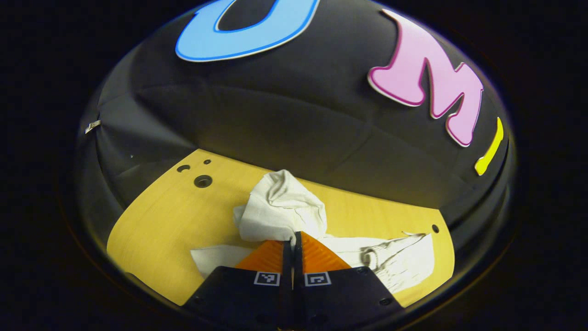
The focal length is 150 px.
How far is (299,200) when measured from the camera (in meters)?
0.17

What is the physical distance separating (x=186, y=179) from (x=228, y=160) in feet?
0.46

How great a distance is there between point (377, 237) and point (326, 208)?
6.42 inches

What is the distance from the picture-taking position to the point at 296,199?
0.17 m

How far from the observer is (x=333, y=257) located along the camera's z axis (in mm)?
89

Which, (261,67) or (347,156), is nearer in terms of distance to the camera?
(261,67)

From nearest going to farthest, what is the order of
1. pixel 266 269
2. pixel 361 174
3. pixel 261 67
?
pixel 266 269 < pixel 261 67 < pixel 361 174

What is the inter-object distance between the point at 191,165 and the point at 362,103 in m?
0.45

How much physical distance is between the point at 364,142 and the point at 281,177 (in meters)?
0.18

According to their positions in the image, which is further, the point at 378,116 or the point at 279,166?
the point at 279,166

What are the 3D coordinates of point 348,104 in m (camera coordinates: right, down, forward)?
(0.088, -0.116, 0.200)

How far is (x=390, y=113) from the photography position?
19.0cm

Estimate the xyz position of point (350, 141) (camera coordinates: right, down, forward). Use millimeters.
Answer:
(107, -58, 257)

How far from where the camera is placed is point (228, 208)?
0.28m

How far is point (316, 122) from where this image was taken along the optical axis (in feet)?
0.79

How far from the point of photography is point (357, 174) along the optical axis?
325 mm

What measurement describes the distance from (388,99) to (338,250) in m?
0.32

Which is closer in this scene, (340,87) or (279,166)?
(340,87)

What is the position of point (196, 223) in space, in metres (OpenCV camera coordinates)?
(-0.195, 0.123, 0.231)

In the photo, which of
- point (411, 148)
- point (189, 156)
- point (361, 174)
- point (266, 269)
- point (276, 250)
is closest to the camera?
point (266, 269)

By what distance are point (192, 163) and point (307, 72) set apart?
39.7 cm

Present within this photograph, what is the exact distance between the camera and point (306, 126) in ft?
0.83

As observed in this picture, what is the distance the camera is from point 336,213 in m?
0.33
